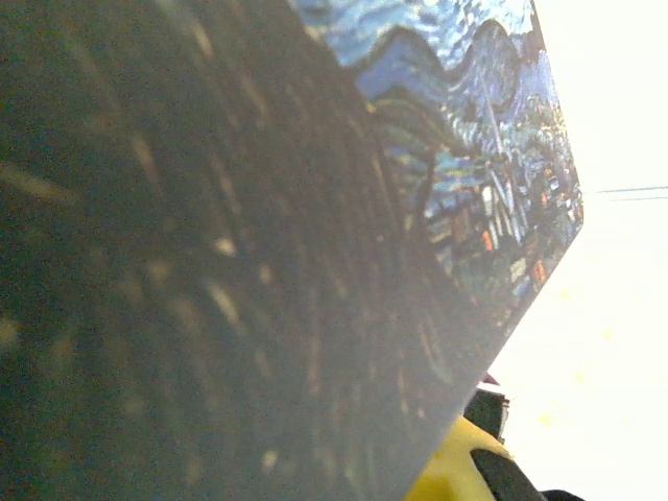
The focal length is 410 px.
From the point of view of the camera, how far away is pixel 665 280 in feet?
2.347

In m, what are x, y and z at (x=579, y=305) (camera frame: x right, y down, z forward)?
(0.450, 0.097, 0.731)

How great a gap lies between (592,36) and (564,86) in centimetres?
8.2

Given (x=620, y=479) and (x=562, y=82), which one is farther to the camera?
(x=620, y=479)

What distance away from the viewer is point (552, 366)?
27.73 inches

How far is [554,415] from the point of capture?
67.7cm

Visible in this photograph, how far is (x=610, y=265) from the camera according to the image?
2.439 ft

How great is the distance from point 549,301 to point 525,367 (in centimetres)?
13.1

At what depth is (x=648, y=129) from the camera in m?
0.635

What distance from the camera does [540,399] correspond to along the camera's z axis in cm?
69.0

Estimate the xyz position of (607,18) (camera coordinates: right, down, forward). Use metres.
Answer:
(0.319, -0.267, 0.466)

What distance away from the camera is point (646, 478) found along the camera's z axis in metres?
0.623

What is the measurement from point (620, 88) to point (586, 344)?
1.365 feet

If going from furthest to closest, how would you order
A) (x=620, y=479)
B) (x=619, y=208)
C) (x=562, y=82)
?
(x=619, y=208), (x=620, y=479), (x=562, y=82)

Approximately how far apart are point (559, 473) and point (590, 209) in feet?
1.562

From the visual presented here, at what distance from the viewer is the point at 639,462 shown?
0.631 m

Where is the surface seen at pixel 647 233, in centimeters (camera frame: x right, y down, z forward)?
(58.7, -3.4, 74.9)

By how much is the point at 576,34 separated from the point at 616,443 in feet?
1.993

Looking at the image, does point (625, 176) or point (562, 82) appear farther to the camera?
point (625, 176)

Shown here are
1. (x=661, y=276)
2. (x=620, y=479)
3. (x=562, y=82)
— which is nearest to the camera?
(x=562, y=82)

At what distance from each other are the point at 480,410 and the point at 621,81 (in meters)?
0.575

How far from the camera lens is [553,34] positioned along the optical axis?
19.21 inches
